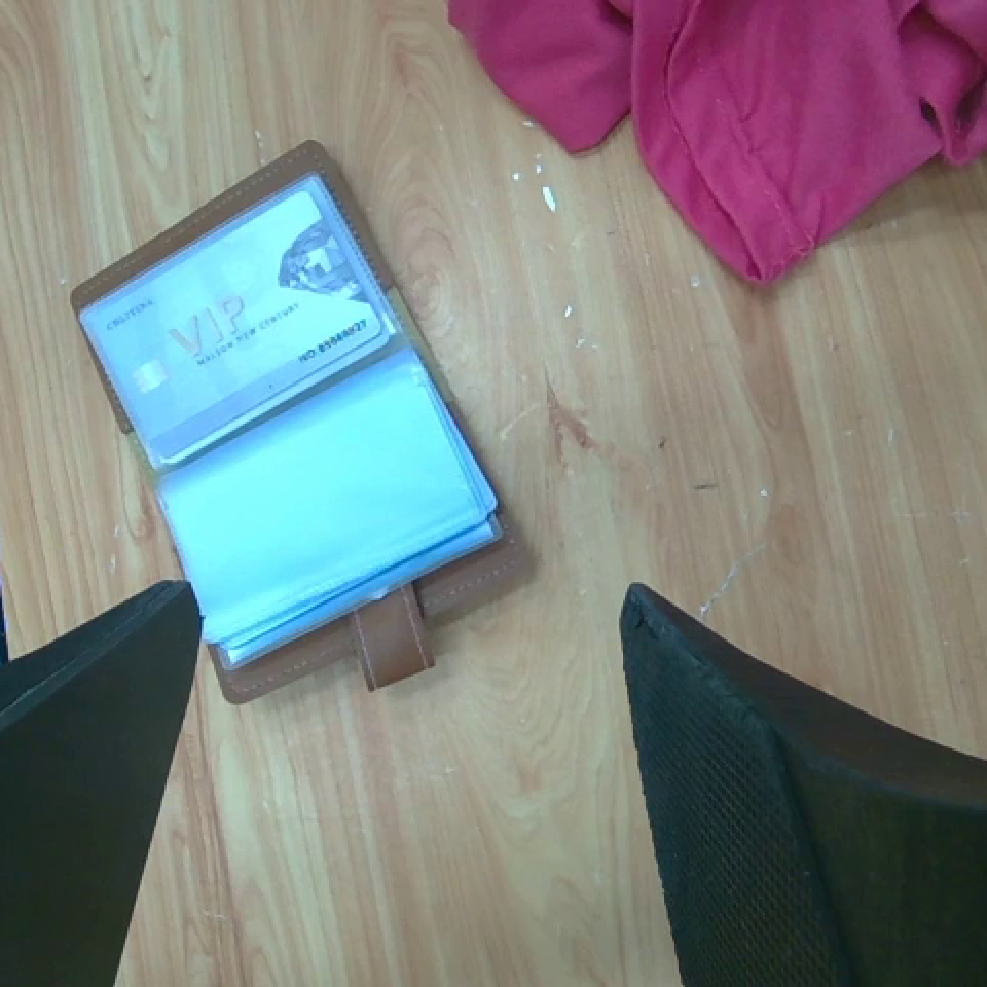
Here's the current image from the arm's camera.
I'm curious, is the thin card wider than 10 cm? Reply YES or NO. NO
which way should the thin card move sideways to be horizontally centered in the image? one word please. right
Relative to the card holder at pixel (379, 638), how far left/right, up/down and forward/back is the thin card at pixel (251, 317), using the camera's directions? left 4.3 cm / up 10.0 cm / forward 2.5 cm
